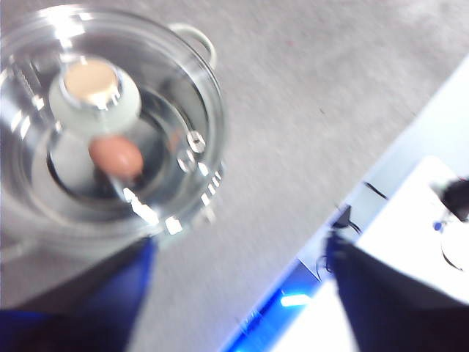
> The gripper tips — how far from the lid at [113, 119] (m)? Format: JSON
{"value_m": 0.195}
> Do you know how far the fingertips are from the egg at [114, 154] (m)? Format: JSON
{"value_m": 0.270}
